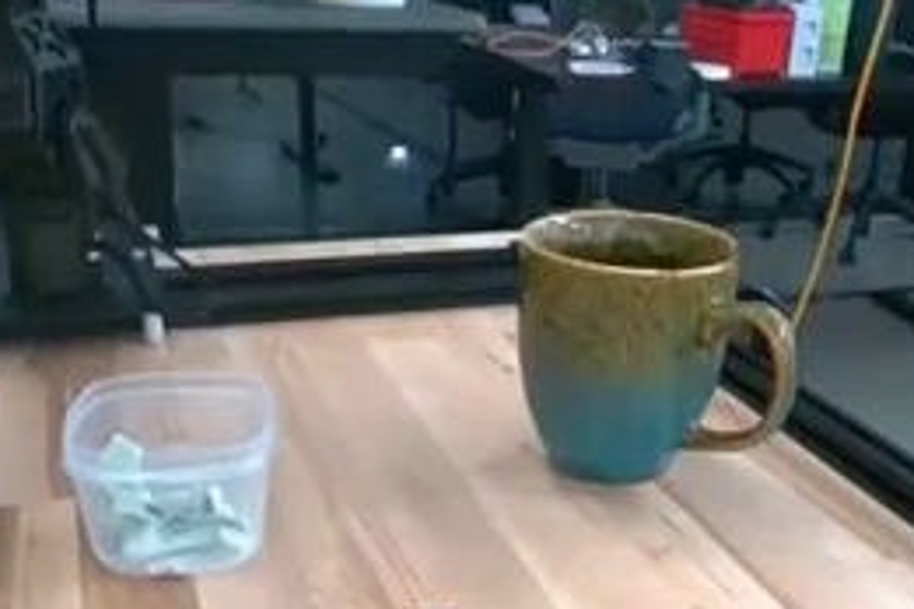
Operator: Is the breadth of the mug at 635,309 smaller than 8 centimeters?
Robot: No.
